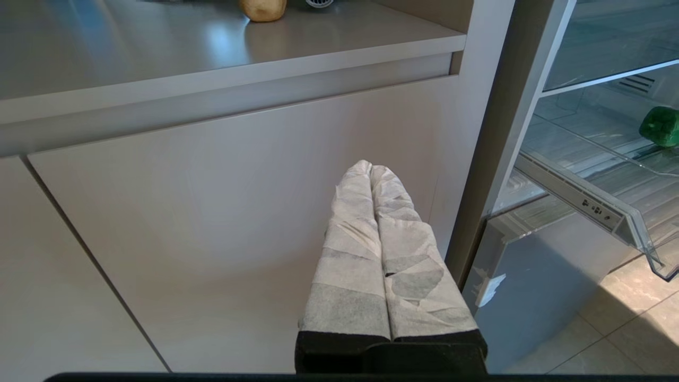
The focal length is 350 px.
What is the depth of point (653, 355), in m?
1.187
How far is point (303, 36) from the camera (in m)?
0.359
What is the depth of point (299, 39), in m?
0.352
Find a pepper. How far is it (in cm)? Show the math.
Position in the image: (661, 127)
Endpoints: (658, 105), (658, 146)
Size in the image = 146 − 105 = 41 px
Actual size ≈ 8.6 cm
Depth = focal length × actual size / size in the image = 350 × 8.6 / 41 = 73.4 cm
